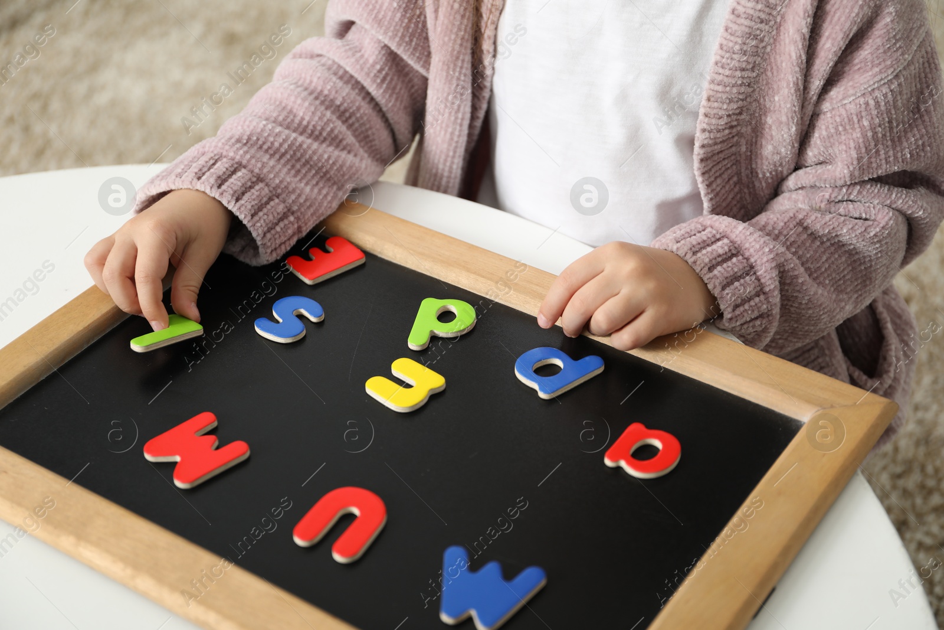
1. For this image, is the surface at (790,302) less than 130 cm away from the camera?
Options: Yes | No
Yes
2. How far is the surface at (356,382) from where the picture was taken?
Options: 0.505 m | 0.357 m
0.505 m
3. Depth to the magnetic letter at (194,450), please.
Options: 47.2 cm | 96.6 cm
47.2 cm
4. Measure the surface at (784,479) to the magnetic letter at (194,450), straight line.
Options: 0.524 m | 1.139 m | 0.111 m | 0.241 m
0.241 m
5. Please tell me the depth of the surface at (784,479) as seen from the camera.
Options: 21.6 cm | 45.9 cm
45.9 cm
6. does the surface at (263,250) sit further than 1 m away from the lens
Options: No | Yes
No
